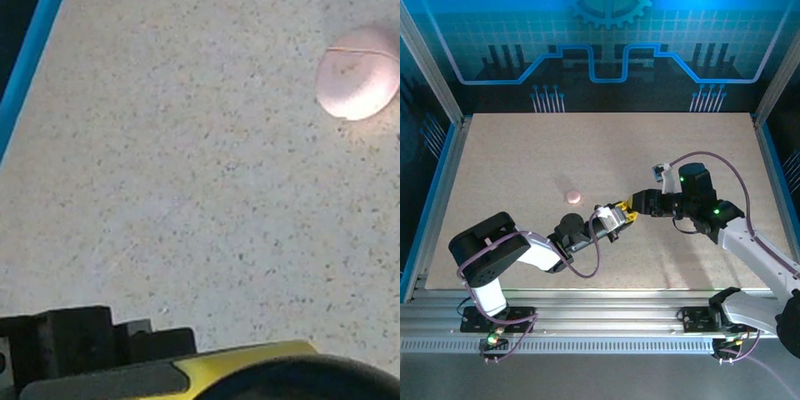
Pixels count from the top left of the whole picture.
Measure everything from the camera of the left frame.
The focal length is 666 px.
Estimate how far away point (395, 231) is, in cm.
31.8
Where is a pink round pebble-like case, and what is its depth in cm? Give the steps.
Position in the image: (358, 75)
Opposite edges: (361, 26), (361, 119)
Apparent size = 119 − 26 = 93 px
Physical size ≈ 4.9 cm
Depth = focal length × physical size / apparent size = 666 × 4.9 / 93 = 35.1 cm
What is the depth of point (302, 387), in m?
0.086
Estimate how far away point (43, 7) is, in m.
0.738
